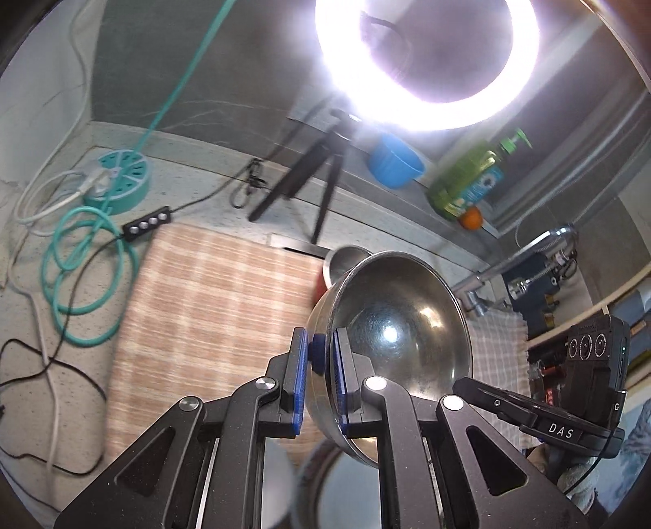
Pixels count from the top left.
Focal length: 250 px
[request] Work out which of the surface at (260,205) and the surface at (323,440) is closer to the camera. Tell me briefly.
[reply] Pretty sure it's the surface at (323,440).
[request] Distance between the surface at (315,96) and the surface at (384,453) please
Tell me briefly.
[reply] 50.1 centimeters or so.
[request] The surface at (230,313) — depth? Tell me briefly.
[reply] Roughly 24.9 centimeters from the viewpoint.
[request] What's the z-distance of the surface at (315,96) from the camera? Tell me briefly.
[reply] 38.5 centimeters or so.
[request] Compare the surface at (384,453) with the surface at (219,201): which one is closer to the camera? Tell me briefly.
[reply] The surface at (384,453), by the look of it.
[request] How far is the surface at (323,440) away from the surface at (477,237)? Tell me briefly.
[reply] Roughly 65.4 centimeters in a straight line.
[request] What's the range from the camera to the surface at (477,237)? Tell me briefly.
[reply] Somewhere near 60.6 centimeters.
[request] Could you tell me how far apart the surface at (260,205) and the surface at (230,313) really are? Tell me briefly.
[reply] I'd say 16.7 centimeters.
